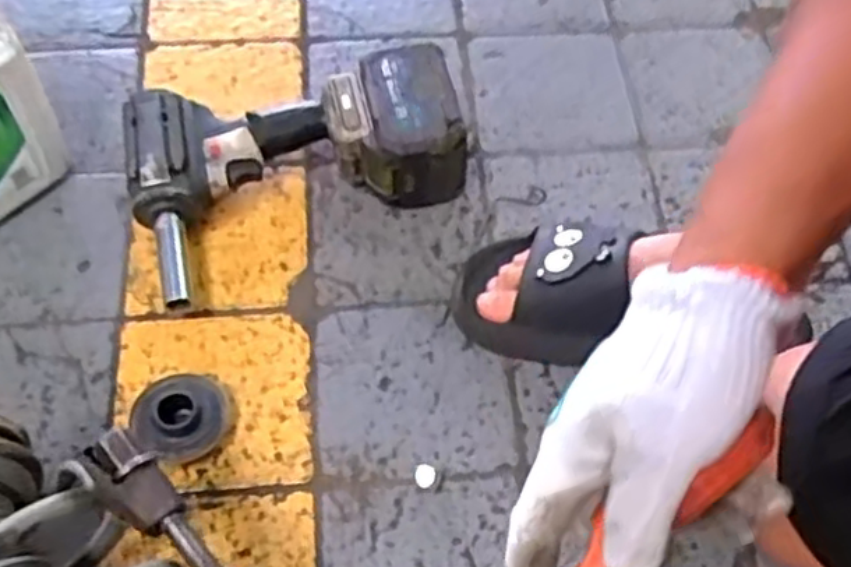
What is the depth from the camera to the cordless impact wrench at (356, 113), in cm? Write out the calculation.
Opposite edges: (130, 211), (461, 107)
Real size parallel to the image plane ≈ 29.3 cm
Size in the image = √((461 - 130)² + (211 - 107)²) = 347 px
Focal length ≈ 870 px
Depth = focal length × real size / size in the image = 870 × 29.3 / 347 = 73.5 cm
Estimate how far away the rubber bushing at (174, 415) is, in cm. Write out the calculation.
Opposite edges: (128, 420), (234, 420)
Real size parallel to the image plane ≈ 7.9 cm
Size in the image = 234 - 128 = 106 px
Depth = focal length × real size / size in the image = 870 × 7.9 / 106 = 64.8 cm
